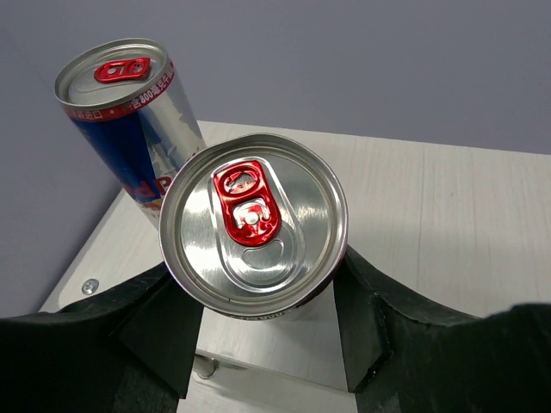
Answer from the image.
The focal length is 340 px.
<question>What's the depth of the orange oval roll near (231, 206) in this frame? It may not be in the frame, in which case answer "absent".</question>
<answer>absent</answer>
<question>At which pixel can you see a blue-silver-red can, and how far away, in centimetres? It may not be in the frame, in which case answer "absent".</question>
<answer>(254, 224), 10.6 cm</answer>
